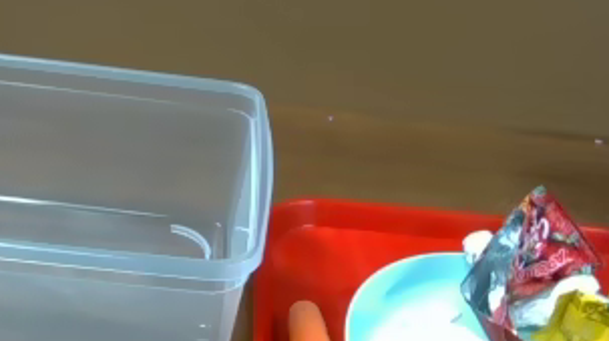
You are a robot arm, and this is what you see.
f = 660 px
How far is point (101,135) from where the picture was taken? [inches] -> It's about 15.4 in away.
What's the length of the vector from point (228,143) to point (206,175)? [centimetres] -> The distance is about 2.7 cm.
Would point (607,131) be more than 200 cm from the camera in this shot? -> No.
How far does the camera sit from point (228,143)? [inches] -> It's roughly 15.5 in from the lens.
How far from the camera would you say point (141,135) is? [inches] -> Roughly 15.4 in.
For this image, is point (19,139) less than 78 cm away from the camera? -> Yes.
